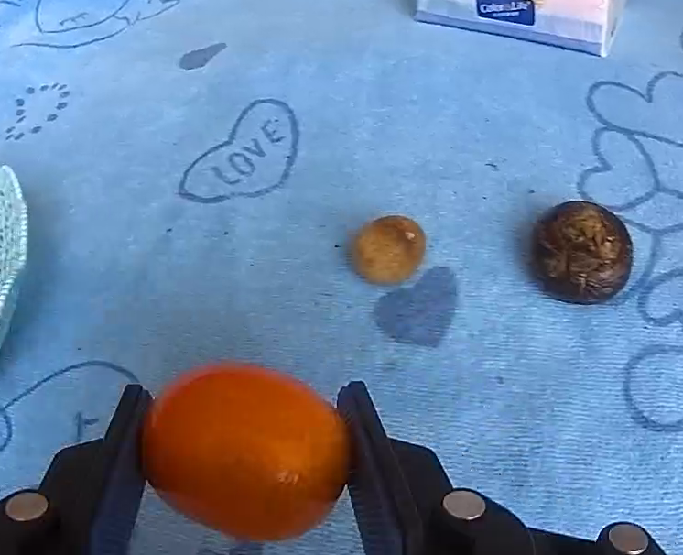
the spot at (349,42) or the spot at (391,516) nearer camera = The spot at (391,516)
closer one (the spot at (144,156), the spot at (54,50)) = The spot at (144,156)
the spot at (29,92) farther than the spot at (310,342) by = 6 in
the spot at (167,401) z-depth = 4 in
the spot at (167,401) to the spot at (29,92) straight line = 14 in
